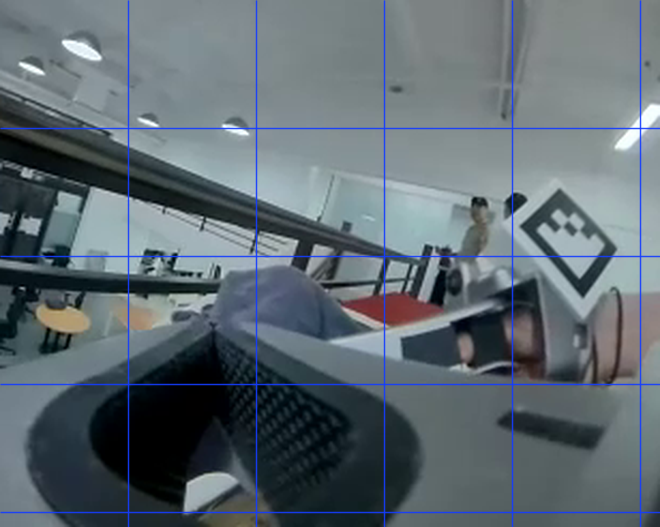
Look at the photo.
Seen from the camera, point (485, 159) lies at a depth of 529 cm.
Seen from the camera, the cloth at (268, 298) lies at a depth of 18 cm.
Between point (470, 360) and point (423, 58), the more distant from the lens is point (423, 58).
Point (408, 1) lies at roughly 285 cm from the camera.
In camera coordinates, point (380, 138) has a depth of 585 cm.
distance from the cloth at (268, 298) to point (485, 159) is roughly 596 cm
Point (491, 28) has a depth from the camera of 310 cm.
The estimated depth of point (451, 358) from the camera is 18 cm.
